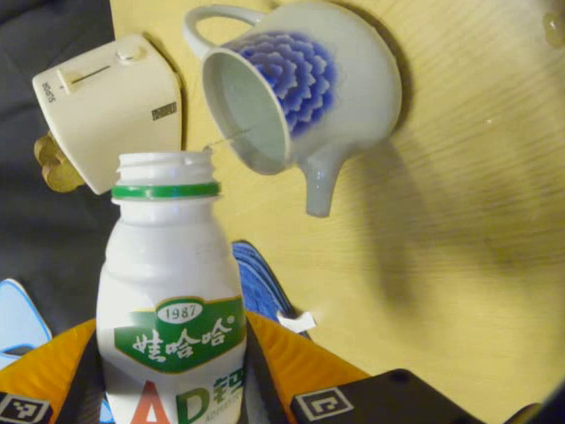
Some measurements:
### What distance is there between the spot at pixel (54,309) and the open teapot seen at (300,93)? Measure in mm. Answer in a sentence.
I'd say 556 millimeters.

### Relative to the camera, is the spot at pixel (355,347) farther off than the spot at pixel (107,289)? (yes/no)
yes

### Tell me how far into the scene the spot at pixel (75,95) sits, measured from the camera. Measure in mm. Answer in a sentence.
It's 272 millimeters away.

### If you stretched a string from the spot at pixel (302,399) straight to the spot at pixel (355,347), how long would it be? Measure in mm. Tell me briefly.
Around 240 millimeters, point to point.

### How far into the scene is the open teapot seen at (300,93), counting from the camera? Measure in mm. Tell me briefly.
About 97 millimeters from the camera.

